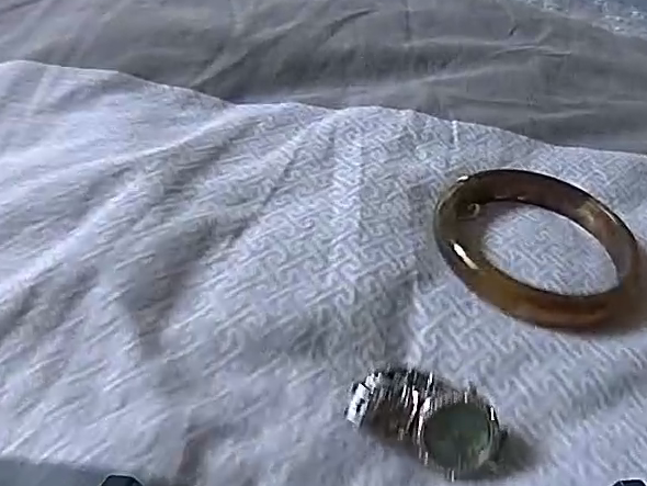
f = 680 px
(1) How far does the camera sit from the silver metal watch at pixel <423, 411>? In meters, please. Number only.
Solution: 0.182
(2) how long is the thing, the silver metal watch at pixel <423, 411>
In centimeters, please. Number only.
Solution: 4.2
